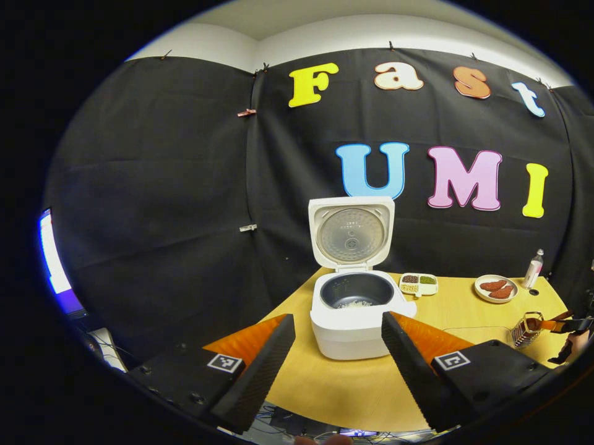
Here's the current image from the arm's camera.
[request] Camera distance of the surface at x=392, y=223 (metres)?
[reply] 0.497m
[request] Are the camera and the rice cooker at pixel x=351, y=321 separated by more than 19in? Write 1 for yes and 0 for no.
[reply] 0
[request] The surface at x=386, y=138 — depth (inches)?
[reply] 28.2in
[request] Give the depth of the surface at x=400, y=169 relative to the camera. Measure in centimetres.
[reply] 72.2cm
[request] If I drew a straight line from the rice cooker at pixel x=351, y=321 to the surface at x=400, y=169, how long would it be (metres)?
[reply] 0.703m
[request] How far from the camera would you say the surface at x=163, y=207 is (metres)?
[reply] 0.690m
